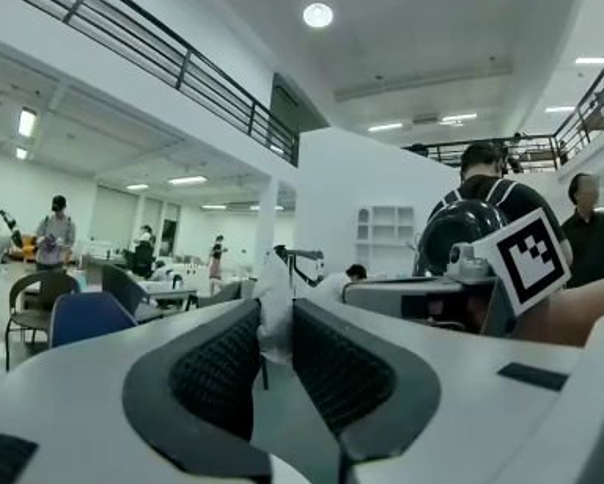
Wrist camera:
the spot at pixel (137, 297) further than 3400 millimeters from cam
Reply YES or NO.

NO

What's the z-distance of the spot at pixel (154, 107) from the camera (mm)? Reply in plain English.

The z-distance from the camera to the spot at pixel (154, 107) is 2275 millimeters.

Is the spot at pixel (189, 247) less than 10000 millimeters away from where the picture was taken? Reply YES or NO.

YES

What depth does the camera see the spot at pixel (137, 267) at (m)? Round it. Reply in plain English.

The spot at pixel (137, 267) lies at roughly 5.49 meters from the camera.

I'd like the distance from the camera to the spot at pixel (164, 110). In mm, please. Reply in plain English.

The z-distance from the camera to the spot at pixel (164, 110) is 2397 millimeters.

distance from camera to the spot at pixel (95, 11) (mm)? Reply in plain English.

The estimated depth of the spot at pixel (95, 11) from the camera is 1250 millimeters.

